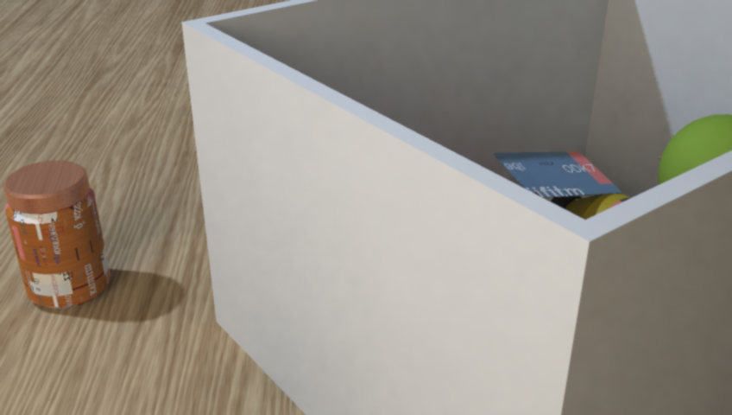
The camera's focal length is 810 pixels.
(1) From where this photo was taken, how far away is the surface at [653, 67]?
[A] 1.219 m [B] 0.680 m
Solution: [B]
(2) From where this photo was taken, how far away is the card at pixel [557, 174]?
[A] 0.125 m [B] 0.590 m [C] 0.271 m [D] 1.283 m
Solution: [B]
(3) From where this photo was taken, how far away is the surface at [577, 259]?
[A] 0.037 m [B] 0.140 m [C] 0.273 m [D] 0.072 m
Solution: [C]
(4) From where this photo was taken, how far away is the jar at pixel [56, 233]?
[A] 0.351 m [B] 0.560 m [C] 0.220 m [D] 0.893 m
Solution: [B]
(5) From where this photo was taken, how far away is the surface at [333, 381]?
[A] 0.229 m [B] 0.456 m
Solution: [B]
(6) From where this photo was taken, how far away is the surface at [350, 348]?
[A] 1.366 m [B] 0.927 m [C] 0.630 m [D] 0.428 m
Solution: [D]
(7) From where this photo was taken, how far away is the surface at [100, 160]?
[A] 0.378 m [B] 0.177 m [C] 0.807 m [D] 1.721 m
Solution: [C]
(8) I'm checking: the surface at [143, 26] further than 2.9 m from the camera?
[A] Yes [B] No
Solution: [B]
